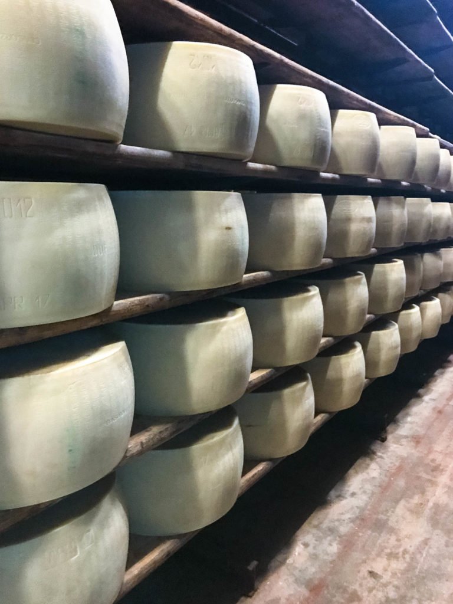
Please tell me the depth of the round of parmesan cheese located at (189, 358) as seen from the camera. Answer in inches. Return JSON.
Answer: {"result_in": 85.1}
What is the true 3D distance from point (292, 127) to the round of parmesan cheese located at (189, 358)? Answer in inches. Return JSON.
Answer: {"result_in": 32.0}
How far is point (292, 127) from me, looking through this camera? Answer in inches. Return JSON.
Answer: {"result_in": 97.0}
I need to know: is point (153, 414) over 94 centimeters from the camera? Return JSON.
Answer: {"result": true}
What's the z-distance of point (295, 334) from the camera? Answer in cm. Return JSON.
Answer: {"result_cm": 263.5}
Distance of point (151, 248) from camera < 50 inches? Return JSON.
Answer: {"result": false}
